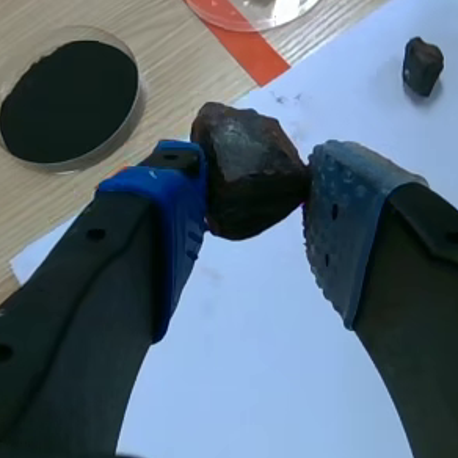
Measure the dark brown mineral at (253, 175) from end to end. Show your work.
Actual size ≈ 2.9 cm
Opposite edges: (240, 108), (265, 230)
Size in the image = √((265 - 240)² + (230 - 108)²) = 125 px
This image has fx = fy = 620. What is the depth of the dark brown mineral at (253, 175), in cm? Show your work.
Distance from the camera = focal length · actual size / size in the image = 620 · 2.9 / 125 = 14.4 cm
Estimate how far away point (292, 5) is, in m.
0.347
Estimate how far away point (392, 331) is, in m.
0.112
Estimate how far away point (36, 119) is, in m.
0.343
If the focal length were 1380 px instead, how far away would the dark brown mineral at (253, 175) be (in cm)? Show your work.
Distance from the camera = focal length · actual size / size in the image = 1380 · 2.9 / 125 = 32.0 cm
